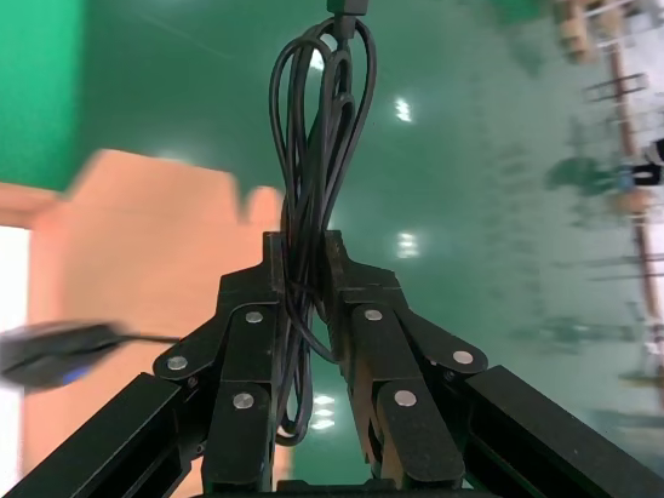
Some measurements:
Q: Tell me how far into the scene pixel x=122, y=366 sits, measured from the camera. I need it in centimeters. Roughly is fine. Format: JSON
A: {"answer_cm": 41}
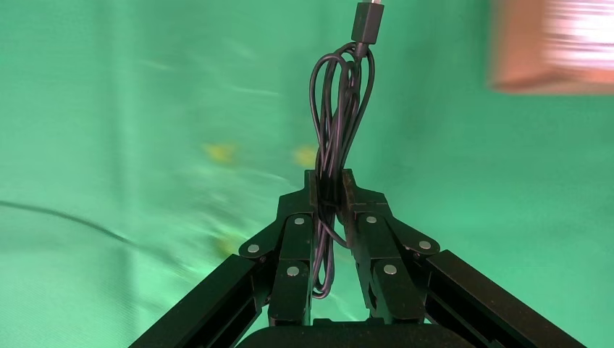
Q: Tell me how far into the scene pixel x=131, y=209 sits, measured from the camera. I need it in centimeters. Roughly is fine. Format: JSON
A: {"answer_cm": 20}
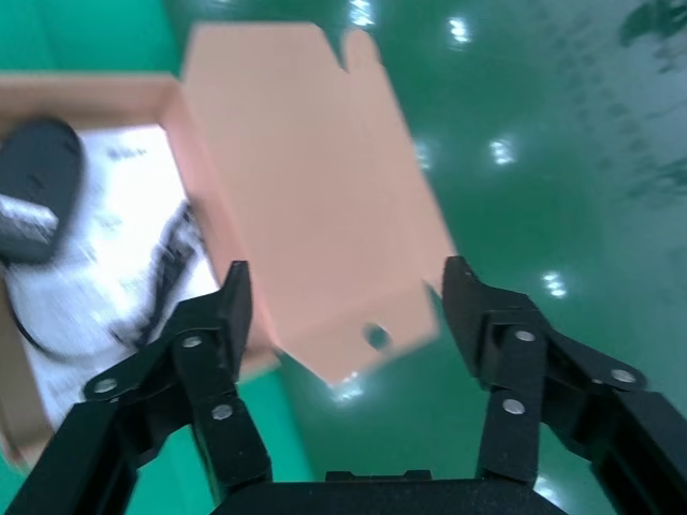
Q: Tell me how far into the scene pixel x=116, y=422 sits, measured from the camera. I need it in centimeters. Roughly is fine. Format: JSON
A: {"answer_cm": 9}
